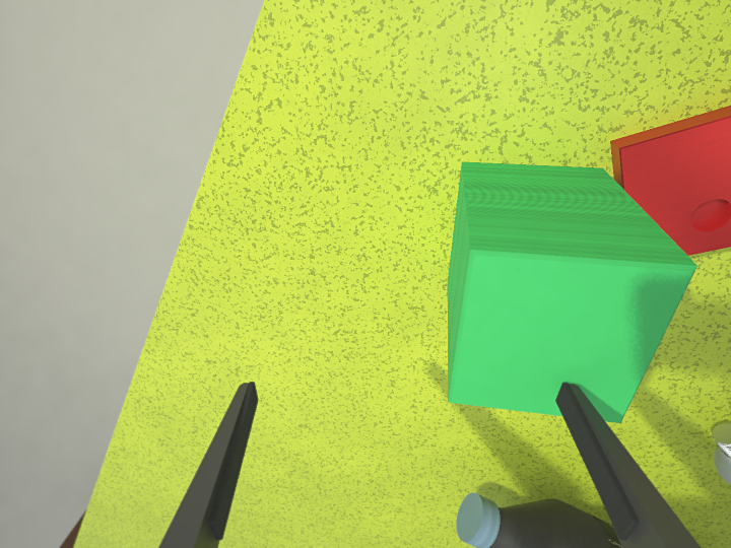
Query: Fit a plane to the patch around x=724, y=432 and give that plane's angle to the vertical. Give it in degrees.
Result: roughly 0 degrees
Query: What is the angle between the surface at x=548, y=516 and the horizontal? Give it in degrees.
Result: roughly 73 degrees
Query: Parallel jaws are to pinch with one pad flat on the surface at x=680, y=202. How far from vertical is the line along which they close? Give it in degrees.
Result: roughly 0 degrees
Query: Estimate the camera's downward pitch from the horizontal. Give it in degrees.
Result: roughly 56 degrees
